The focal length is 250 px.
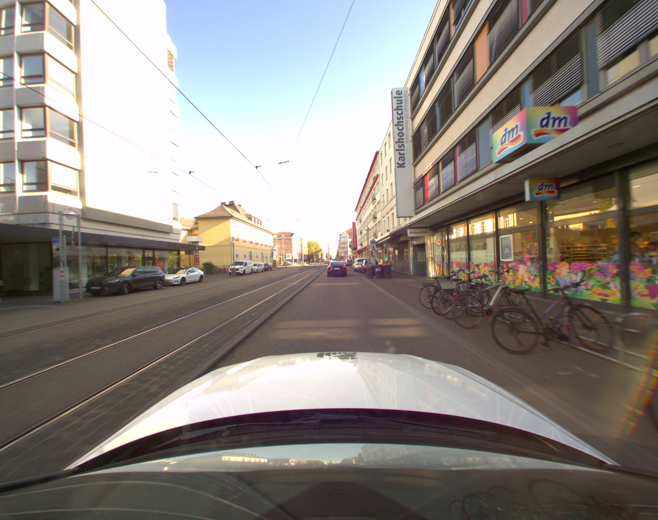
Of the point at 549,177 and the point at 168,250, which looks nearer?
the point at 549,177

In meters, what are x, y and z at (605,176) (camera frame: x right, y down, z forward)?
(6.32, -1.88, 5.71)

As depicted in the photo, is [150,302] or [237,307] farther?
[150,302]

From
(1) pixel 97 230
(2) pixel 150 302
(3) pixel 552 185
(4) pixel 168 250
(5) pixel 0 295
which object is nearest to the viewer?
(3) pixel 552 185

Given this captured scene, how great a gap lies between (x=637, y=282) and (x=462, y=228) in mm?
9538

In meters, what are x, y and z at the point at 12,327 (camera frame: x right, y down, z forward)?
(-9.15, 1.92, 7.01)

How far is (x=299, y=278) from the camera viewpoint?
20199 millimetres

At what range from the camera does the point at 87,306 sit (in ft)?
34.5

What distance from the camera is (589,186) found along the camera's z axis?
242 inches

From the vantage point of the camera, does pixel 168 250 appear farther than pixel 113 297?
Yes

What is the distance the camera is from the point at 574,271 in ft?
21.8

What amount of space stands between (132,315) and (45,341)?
7.57 feet

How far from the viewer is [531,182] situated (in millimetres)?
6450

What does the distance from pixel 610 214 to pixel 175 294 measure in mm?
17058

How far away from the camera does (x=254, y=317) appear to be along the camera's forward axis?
634cm

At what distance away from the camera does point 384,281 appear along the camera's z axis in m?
16.0

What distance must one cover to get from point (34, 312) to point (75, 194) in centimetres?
1098

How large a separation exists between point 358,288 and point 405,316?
19.9 ft

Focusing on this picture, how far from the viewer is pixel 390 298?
9.51 metres

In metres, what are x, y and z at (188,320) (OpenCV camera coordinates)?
(-3.75, 1.59, 6.36)

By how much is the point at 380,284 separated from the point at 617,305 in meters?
9.55

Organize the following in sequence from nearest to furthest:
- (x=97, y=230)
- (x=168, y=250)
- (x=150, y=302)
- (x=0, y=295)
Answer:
(x=150, y=302), (x=0, y=295), (x=97, y=230), (x=168, y=250)

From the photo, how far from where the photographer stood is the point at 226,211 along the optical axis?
4061cm
